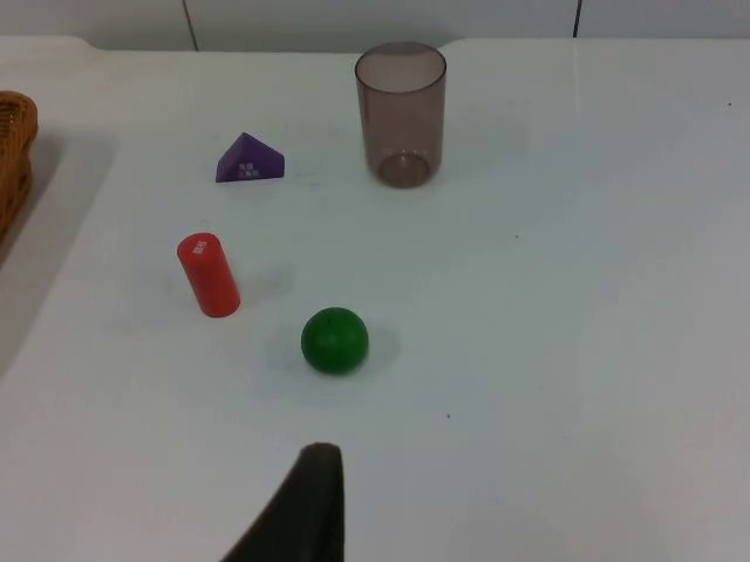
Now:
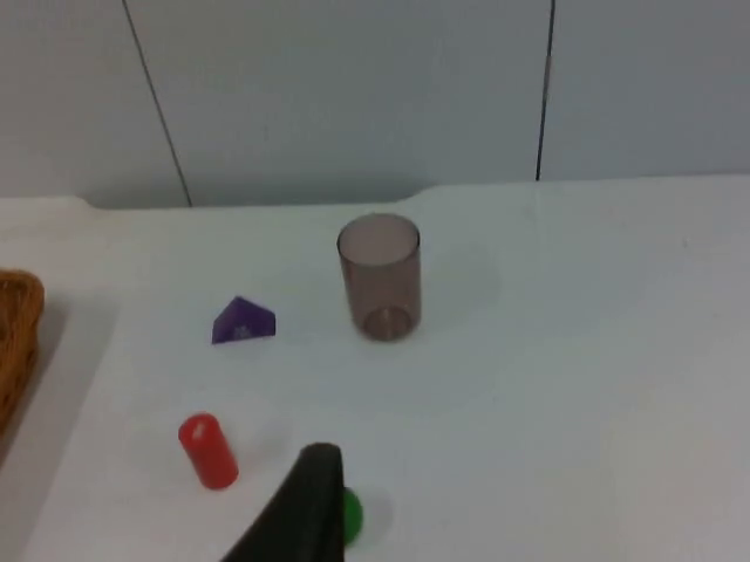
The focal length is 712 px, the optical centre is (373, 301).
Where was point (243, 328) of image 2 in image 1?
[249, 166]
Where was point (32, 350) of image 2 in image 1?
[24, 175]
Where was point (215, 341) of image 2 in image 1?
[218, 179]
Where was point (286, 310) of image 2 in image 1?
[297, 155]
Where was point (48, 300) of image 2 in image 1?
[43, 128]
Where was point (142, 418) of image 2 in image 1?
[139, 249]
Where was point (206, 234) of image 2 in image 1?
[213, 78]
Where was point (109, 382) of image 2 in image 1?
[106, 213]
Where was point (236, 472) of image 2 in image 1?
[237, 302]
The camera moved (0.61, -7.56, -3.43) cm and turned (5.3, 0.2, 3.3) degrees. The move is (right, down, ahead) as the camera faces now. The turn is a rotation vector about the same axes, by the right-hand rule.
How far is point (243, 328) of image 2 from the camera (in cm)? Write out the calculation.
Match in image 1: (249, 166)
Lens distortion: small
Without the rotation = (249, 166) rotated by (-5.3, -0.2, -3.3) degrees = (242, 240)
Parallax in y = 240 - 328 = -88 px
Pixels from centre = 240 - 301 = -61 px
Depth = (focal length × move down - pixels from centre × move ahead) / parallax = (712 × (-7.56) - (-61) × (-3.43)) / (-88) = (-5382.72 - 209.23) / (-88) = -5591.95 / (-88) = 63.5 cm
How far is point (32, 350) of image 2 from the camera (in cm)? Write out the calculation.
Match in image 1: (24, 175)
Lens distortion: small
Without the rotation = (24, 175) rotated by (-5.3, -0.2, -3.3) degrees = (20, 262)
Parallax in y = 262 - 350 = -88 px
Pixels from centre = 262 - 301 = -39 px
Depth = (focal length × move down - pixels from centre × move ahead) / parallax = (712 × (-7.56) - (-39) × (-3.43)) / (-88) = (-5382.72 - 133.77) / (-88) = -5516.49 / (-88) = 62.7 cm
